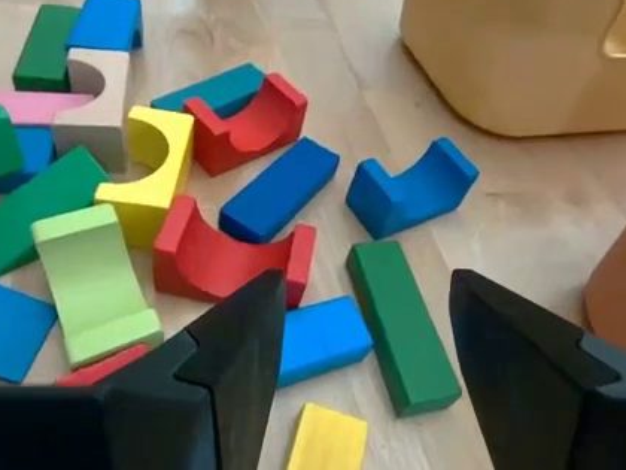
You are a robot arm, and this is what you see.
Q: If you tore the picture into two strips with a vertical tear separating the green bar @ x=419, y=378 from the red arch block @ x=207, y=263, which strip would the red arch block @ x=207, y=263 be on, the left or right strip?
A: Left
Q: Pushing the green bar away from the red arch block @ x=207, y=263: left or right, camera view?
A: Right
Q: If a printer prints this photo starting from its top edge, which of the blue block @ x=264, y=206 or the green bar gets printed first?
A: The blue block
